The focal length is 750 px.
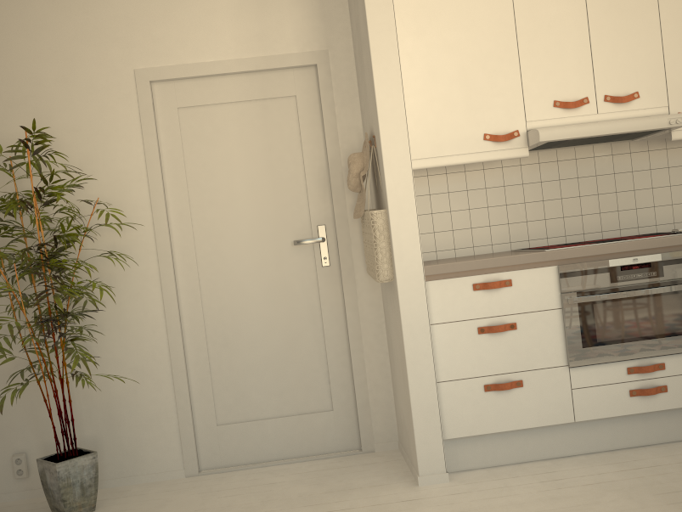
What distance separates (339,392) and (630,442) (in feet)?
4.57

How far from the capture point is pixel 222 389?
12.4 feet

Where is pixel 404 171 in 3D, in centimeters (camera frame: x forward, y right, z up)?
(318, 27, 35)

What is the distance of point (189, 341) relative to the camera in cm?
377

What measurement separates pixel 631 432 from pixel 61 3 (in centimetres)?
336

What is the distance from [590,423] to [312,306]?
143 centimetres

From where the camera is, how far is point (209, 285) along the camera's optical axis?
3.78 meters

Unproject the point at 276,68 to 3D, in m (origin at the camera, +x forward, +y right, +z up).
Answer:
(3.75, -0.32, 0.93)

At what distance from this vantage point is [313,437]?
381 centimetres

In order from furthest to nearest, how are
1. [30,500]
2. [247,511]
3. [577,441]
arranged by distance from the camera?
1. [30,500]
2. [577,441]
3. [247,511]

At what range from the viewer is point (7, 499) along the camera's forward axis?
3.68 m

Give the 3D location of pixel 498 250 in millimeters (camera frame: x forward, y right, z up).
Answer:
(3832, 804, 30)

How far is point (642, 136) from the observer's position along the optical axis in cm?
371

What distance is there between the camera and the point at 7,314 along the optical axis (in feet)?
12.1

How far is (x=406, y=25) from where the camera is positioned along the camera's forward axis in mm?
3457

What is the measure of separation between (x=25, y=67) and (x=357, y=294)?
196 centimetres

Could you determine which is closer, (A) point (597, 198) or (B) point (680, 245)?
(B) point (680, 245)

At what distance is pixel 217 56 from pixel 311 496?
2.14m

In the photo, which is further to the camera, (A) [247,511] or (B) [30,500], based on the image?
(B) [30,500]

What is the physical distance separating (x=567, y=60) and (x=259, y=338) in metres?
1.99

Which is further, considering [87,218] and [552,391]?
[87,218]

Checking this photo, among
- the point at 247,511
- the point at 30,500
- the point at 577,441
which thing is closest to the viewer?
the point at 247,511

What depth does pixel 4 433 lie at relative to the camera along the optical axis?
3683mm
